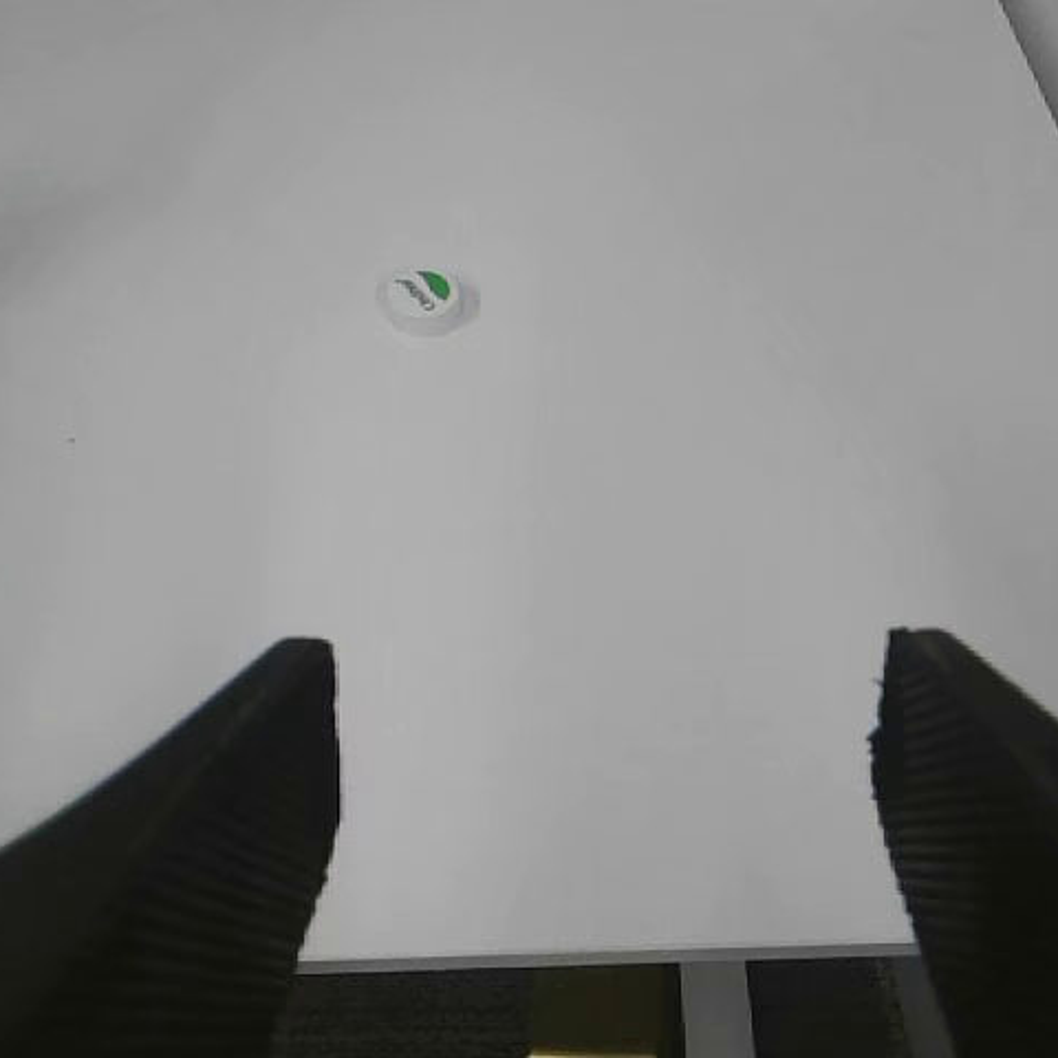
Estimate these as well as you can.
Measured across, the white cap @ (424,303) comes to 1.4 inches.
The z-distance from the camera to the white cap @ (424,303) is 18.0 inches.
